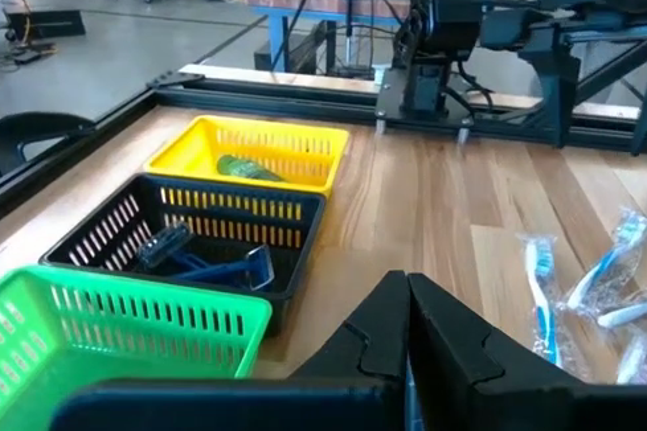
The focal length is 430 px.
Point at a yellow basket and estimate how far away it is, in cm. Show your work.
Pixel: (298, 150)
Endpoints: (170, 141), (337, 164)
Size in pixels = √((337 - 170)² + (164 - 141)²) = 169 px
Real size ≈ 15.6 cm
Distance = focal length · real size / size in pixels = 430 · 15.6 / 169 = 39.7 cm
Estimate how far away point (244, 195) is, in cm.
33.8
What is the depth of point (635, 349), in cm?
28.0
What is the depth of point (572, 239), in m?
0.395
